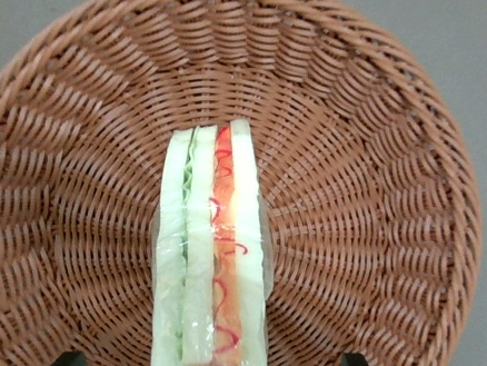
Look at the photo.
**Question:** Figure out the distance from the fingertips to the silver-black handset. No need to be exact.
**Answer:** There isn't a silver-black handset in this view.

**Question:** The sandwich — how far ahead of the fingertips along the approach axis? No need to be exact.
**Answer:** 3 cm

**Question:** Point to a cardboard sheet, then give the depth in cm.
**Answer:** This image doesn't seem to have a cardboard sheet in it.

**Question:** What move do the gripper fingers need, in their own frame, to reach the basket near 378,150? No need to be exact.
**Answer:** 9 cm to the right, 8 cm up, 12 cm forward

